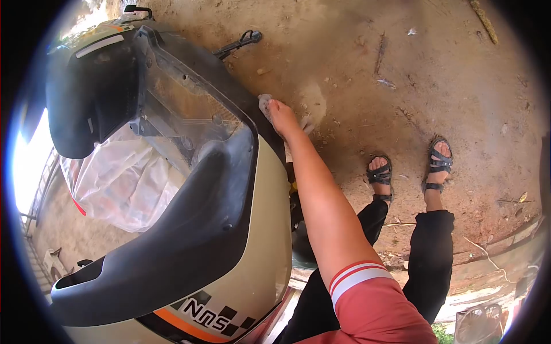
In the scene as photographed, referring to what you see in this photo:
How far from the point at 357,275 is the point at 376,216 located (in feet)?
1.263

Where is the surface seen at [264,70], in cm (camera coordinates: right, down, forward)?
(-7.2, -36.7, 53.0)

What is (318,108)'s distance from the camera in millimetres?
549

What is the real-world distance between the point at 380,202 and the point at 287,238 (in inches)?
15.30

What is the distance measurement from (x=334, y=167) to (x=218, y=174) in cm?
48.0

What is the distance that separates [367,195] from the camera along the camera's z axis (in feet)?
2.316

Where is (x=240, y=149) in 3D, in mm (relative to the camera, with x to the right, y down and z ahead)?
(-103, -62, 391)

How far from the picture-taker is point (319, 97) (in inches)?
20.56

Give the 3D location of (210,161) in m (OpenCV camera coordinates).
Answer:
(-0.178, -0.035, 0.392)

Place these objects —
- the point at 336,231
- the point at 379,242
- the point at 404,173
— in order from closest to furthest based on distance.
the point at 336,231 < the point at 404,173 < the point at 379,242

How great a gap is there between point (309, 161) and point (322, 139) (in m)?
0.343

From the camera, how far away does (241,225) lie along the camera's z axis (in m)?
0.245

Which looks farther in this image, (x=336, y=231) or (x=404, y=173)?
(x=404, y=173)

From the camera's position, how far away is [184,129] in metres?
0.438

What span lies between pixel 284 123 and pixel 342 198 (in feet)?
0.737

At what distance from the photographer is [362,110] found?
478mm

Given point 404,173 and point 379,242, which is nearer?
point 404,173

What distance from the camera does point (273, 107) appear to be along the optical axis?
0.416 m

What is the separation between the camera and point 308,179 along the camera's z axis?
0.303 meters

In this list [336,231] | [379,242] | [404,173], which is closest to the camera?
[336,231]

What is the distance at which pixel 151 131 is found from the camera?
493 mm

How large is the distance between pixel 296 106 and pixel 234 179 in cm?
38.2
